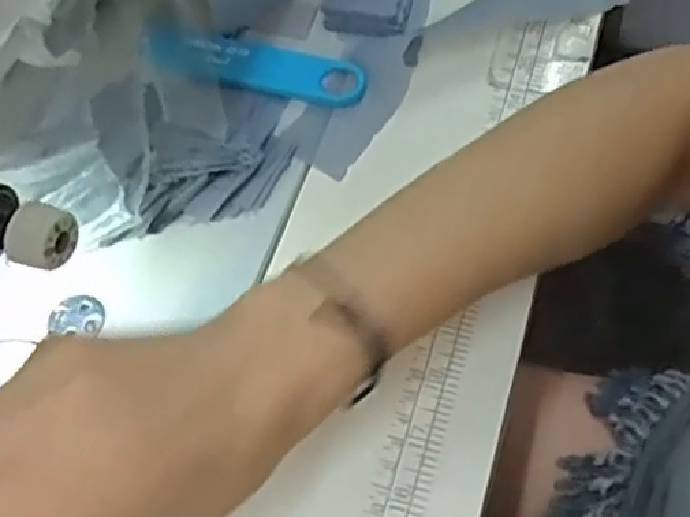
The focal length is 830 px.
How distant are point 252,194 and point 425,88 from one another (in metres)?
0.104

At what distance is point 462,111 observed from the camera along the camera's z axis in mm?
421

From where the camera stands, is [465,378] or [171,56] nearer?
[465,378]

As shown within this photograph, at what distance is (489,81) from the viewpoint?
1.400 feet

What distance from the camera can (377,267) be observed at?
305mm

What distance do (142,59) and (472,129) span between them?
0.172 meters

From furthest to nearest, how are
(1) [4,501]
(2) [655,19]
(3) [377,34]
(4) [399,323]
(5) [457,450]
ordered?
(2) [655,19] → (3) [377,34] → (5) [457,450] → (4) [399,323] → (1) [4,501]

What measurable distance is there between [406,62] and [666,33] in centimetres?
32.1

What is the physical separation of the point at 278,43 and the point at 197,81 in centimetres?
5.3

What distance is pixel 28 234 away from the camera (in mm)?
261

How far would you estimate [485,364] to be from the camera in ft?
1.143

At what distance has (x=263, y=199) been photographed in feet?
1.333

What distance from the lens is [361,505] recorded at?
1.096 feet

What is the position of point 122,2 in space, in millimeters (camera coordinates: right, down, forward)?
(-117, -137, 460)

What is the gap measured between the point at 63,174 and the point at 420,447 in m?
0.202

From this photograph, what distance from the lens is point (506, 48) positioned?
0.435 m

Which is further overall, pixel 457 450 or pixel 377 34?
pixel 377 34

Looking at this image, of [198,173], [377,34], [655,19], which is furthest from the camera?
[655,19]

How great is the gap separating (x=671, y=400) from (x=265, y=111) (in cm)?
33.5

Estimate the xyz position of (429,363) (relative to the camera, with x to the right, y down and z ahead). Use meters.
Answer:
(0.037, 0.045, 0.359)

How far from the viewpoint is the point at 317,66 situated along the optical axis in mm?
440

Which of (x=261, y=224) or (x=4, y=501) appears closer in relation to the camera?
(x=4, y=501)

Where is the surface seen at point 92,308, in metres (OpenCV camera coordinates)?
(-0.112, 0.022, 0.393)
